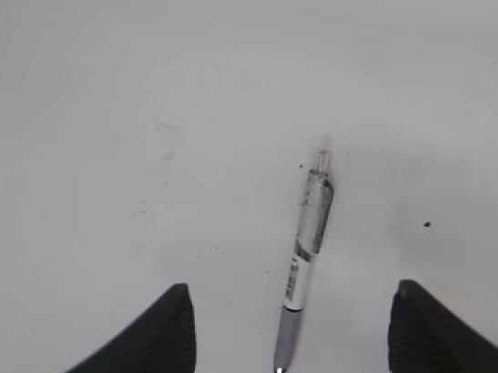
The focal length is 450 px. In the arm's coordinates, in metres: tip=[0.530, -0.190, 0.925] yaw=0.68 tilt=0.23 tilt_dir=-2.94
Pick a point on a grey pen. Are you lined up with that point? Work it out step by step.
Grey pen: pixel (319, 197)
Where the gripper would land: (335, 169)
Gap right in the picture ≈ -0.008 m
Gap up in the picture ≈ -0.014 m
Picture right, in the arm's axes = (cos(yaw), sin(yaw)) = (cos(0.68), sin(0.68)) = (0.778, 0.629)
Picture up, in the arm's axes = (-sin(yaw), cos(yaw)) = (-0.629, 0.778)
Move = gap right · picture right + gap up · picture up = -0.008 · (0.778, 0.629) + (-0.014) · (-0.629, 0.778) = (0.003, -0.016) m
New position = tip + move = (0.530, -0.190) + (0.003, -0.016) = (0.533, -0.206) m
Length of the move = √(0.003² + (-0.016)²) = 0.016 m
Lined up (within 0.02 m)? 0.016 < 0.02, so yes
